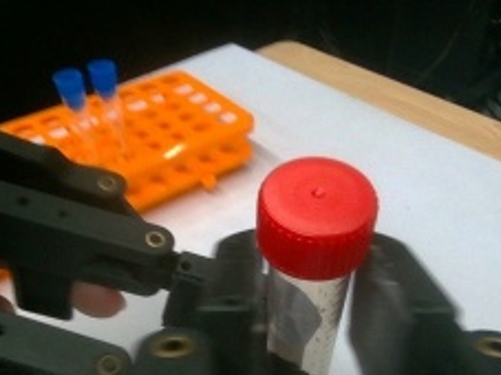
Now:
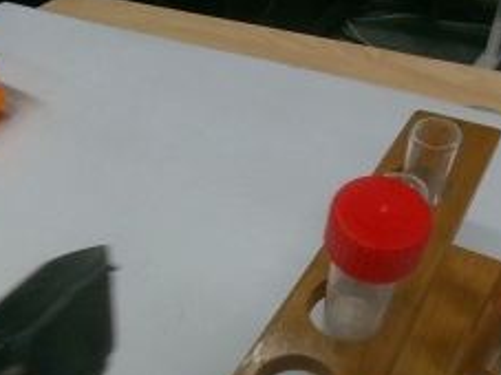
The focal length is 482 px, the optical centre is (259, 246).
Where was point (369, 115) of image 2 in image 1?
out of view
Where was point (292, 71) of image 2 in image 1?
out of view
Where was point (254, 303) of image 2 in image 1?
out of view
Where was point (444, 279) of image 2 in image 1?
out of view
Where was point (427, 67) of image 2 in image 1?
out of view
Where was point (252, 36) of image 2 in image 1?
[476, 126]
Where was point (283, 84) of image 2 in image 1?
out of view
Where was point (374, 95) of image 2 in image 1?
out of view
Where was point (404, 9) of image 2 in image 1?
out of view
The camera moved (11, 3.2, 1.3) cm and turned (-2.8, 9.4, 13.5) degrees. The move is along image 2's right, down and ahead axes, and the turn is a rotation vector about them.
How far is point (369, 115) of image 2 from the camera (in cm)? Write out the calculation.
Match in image 1: out of view, so can't triangulate
Depth by eye: about 34.5 cm
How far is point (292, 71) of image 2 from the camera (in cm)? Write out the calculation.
Match in image 1: out of view, so can't triangulate
Depth by eye: about 39.8 cm
